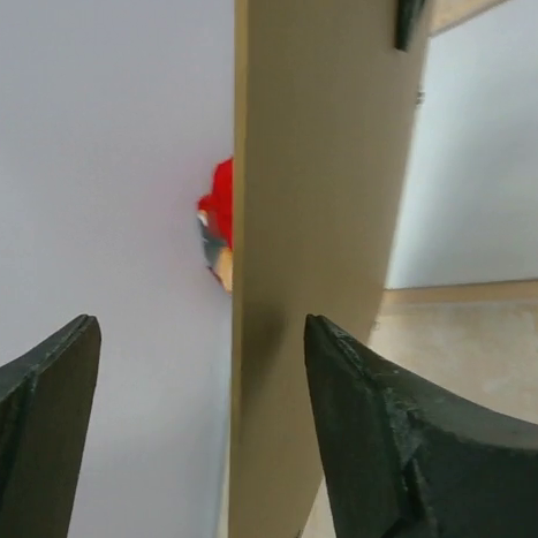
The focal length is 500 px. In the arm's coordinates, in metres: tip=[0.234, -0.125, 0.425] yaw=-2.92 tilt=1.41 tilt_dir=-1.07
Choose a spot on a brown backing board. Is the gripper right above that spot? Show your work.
Brown backing board: at (325, 77)
Going straight down, the gripper lands: right of the image
Gap right in the image ~ 0.041 m, after correcting for the viewing angle (in raw pixels, the point is left of the landing spot)
Gap up in the image ~ 0.073 m
Image right, in the arm's axes = (cos(yaw), sin(yaw)) = (cos(-2.92), sin(-2.92)) = (-0.976, -0.220)
Image up, in the arm's axes = (-sin(yaw), cos(yaw)) = (0.220, -0.976)
Move = gap right * image right + gap up * image up = 0.041 * (-0.976, -0.220) + 0.073 * (0.220, -0.976) = (-0.024, -0.080) m
New position = tip + move = (0.234, -0.125) + (-0.024, -0.080) = (0.210, -0.205) m
Length of the move = sqrt((-0.024)**2 + (-0.080)**2) = 0.084 m
Lined up (within 0.02 m)? 0.084 >= 0.02, so no
